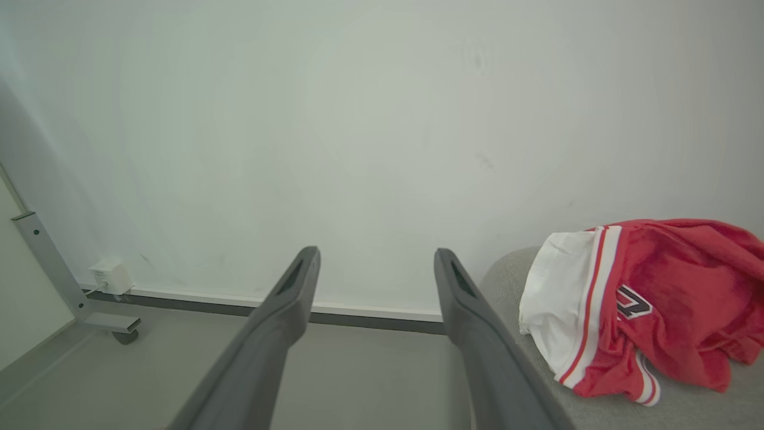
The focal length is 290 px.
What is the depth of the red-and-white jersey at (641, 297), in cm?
23.1
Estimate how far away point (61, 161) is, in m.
0.71
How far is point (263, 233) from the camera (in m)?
0.69
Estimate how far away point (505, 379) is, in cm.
6.4
